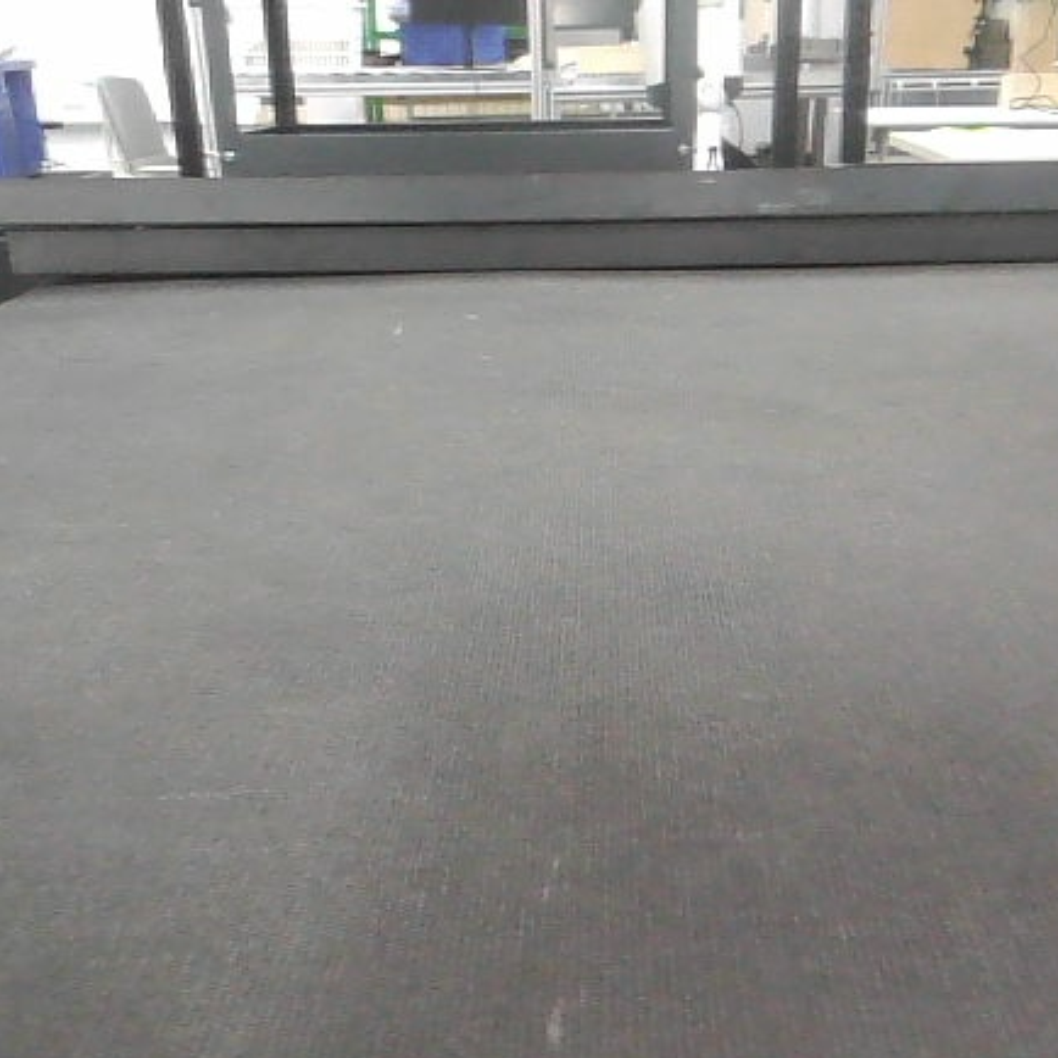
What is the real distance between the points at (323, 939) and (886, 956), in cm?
12.9
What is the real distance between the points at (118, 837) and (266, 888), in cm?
5.1
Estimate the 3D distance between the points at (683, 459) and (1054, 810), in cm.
30.4
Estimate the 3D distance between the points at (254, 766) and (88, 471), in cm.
31.1
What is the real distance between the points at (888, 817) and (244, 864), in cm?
16.8
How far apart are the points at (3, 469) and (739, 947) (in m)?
0.47
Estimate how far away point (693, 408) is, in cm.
66.8
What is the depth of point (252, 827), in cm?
31.6
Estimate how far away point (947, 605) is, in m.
0.43
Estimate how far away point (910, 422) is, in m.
0.64
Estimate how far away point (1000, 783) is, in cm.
33.4
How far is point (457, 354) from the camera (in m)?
0.79
